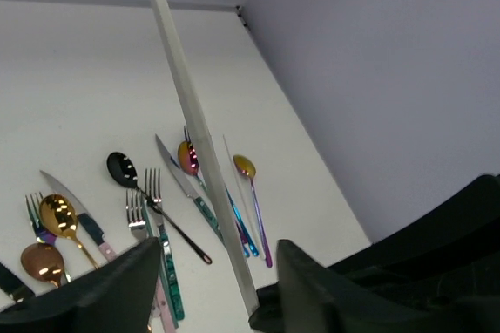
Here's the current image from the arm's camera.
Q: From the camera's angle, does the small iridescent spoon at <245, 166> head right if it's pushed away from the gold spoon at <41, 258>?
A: Yes
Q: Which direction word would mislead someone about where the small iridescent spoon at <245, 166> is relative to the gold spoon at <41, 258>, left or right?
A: Left
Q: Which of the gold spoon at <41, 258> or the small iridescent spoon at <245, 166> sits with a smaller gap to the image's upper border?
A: The small iridescent spoon
